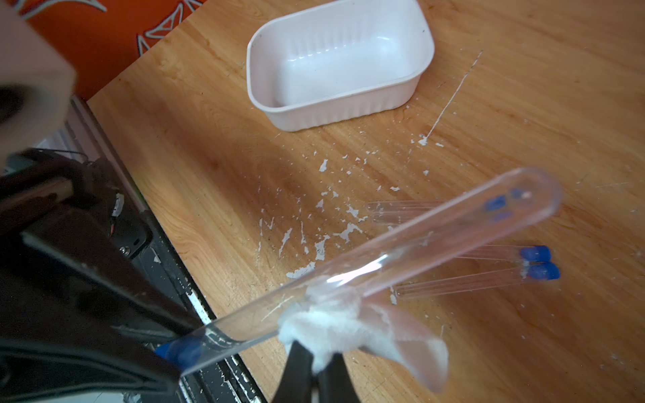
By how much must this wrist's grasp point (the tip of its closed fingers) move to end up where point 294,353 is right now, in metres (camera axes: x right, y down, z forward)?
(-0.007, -0.004, -0.023)

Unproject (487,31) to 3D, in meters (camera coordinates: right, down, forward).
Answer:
(0.269, -0.241, 0.353)

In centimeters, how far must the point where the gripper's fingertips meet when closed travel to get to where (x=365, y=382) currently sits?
19.9

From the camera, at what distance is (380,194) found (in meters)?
0.30

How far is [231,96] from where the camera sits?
1.332ft

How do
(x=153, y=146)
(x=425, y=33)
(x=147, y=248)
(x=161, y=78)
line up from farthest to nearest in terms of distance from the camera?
(x=161, y=78), (x=153, y=146), (x=147, y=248), (x=425, y=33)

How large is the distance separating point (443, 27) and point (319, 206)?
0.35 meters

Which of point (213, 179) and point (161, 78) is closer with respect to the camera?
point (213, 179)

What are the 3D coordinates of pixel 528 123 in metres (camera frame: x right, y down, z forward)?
(0.278, -0.088, 0.294)

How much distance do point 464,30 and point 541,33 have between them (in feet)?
0.34

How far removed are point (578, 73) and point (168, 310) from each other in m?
0.51

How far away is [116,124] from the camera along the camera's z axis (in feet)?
1.44

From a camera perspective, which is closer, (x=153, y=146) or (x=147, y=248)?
(x=147, y=248)

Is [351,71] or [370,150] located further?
[351,71]

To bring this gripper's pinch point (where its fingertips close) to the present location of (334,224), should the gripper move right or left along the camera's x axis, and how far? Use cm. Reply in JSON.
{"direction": "right", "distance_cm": 2.5}

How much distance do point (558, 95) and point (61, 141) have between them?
2.773ft

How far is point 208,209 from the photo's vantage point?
339 millimetres

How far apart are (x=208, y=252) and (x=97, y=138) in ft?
1.13

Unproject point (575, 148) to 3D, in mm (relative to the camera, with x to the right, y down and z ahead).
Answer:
(317, -54, 274)

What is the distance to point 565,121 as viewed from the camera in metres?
0.29

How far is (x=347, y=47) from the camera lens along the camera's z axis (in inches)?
15.06

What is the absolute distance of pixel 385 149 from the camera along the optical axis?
1.045 ft

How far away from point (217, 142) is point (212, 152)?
0.02m

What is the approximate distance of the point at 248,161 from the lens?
353 mm

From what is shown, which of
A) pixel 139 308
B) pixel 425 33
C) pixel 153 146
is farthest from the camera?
pixel 153 146

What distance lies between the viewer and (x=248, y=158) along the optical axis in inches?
13.99

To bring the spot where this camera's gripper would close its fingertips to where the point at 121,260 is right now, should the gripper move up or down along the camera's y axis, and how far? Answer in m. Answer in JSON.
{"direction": "up", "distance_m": 0.023}
